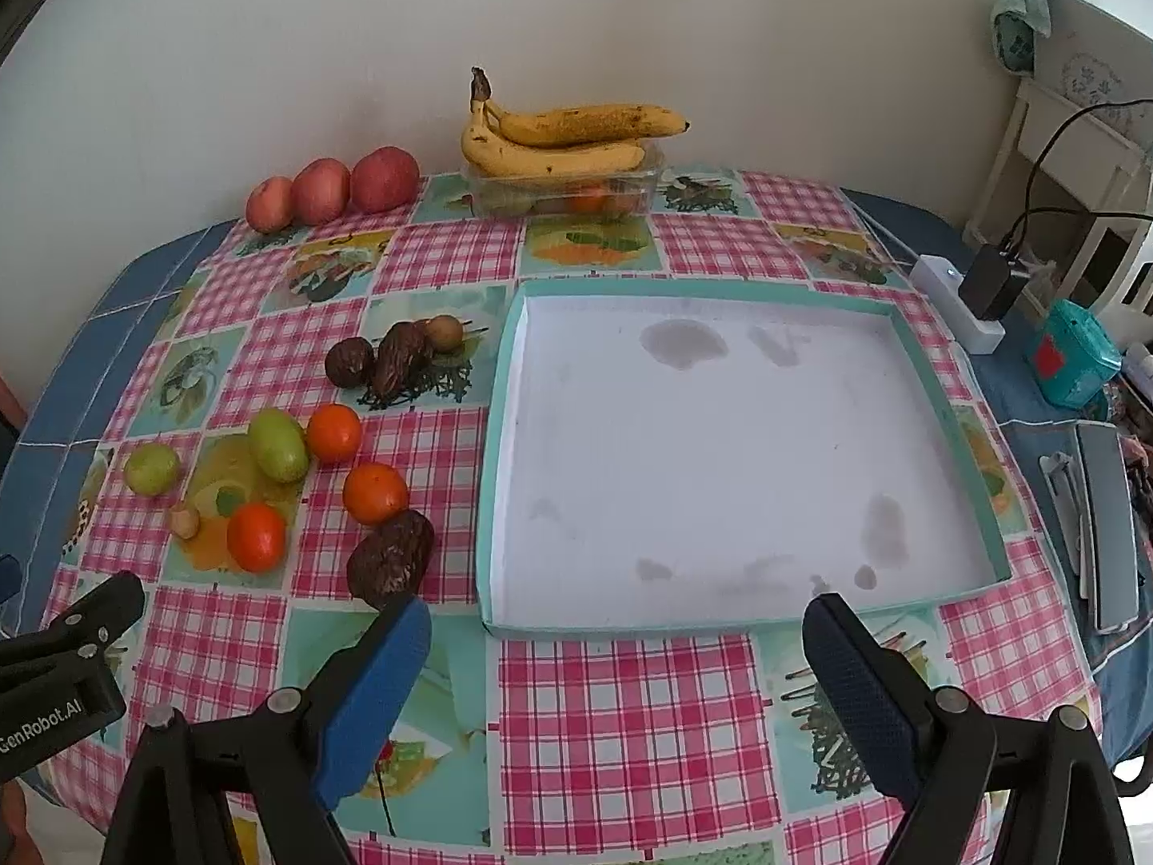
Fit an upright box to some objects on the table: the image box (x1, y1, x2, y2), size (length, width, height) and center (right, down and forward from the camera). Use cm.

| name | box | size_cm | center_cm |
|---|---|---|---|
| red tomato | [226, 502, 285, 573] | [3.9, 3.3, 2.9] | [-18.3, 6.0, 23.5] |
| green fruit | [247, 408, 309, 483] | [4.5, 3.5, 3.3] | [-18.5, 0.9, 26.9] |
| white rectangular tray | [476, 278, 1010, 636] | [30.9, 23.4, 2.0] | [10.6, -0.6, 28.0] |
| dark brown wrinkled fruit | [371, 321, 433, 405] | [5.2, 2.6, 2.7] | [-11.8, -4.5, 31.1] |

